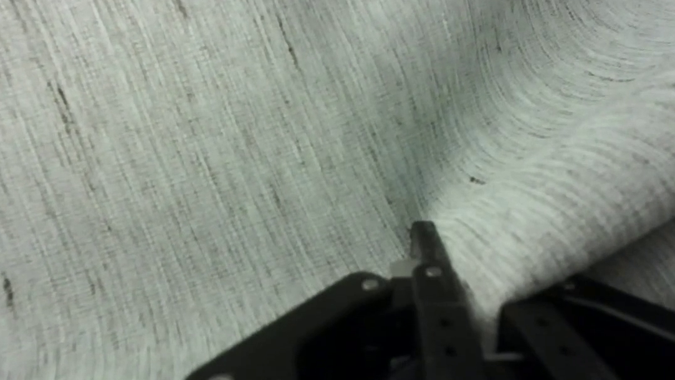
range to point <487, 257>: 12 cm
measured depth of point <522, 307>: 10 cm
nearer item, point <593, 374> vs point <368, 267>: Point <593, 374>
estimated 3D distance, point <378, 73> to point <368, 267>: 9 cm
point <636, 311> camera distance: 11 cm
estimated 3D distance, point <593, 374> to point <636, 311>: 4 cm
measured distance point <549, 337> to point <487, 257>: 3 cm
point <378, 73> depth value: 20 cm
